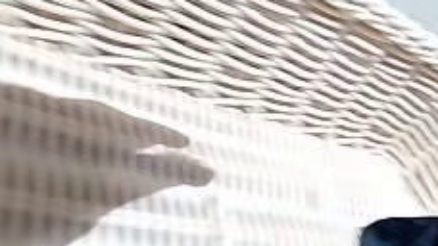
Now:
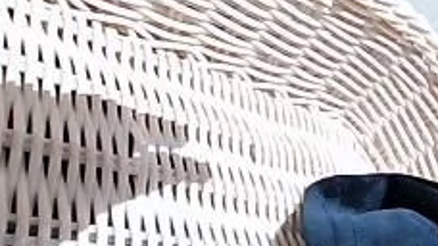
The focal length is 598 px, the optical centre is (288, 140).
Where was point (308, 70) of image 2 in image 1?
[354, 111]
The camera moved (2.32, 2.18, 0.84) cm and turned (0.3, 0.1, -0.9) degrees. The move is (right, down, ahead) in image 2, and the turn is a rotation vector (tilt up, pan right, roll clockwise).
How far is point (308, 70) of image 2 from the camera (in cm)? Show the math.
Same point in image 1: (354, 111)
Lens distortion: small
Corrected for the turn = (354, 111) rotated by (-0.3, -0.1, 0.9) degrees = (353, 115)
Parallax in x = 353 - 308 = 45 px
Pixels from centre = 353 - 288 = 65 px
Depth = (focal length × move right - pixels from centre × move ahead) / parallax = (598 × 2.32 - 65 × 0.84) / 45 = (1387.36 - 54.6) / 45 = 1332.76 / 45 = 29.6 cm
